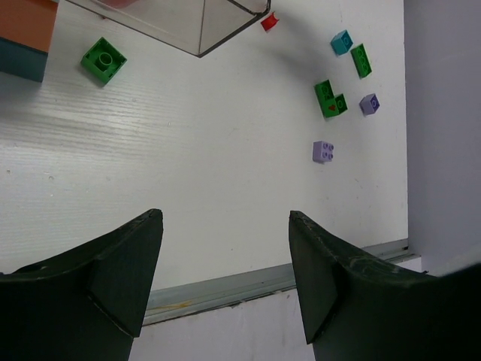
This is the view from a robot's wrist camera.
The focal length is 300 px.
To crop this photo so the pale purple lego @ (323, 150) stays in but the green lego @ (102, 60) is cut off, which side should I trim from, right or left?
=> left
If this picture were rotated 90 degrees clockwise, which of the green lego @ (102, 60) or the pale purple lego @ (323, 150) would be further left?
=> the pale purple lego
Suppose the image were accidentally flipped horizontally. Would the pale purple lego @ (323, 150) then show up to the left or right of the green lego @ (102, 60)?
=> left
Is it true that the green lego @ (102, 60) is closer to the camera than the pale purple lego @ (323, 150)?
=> yes
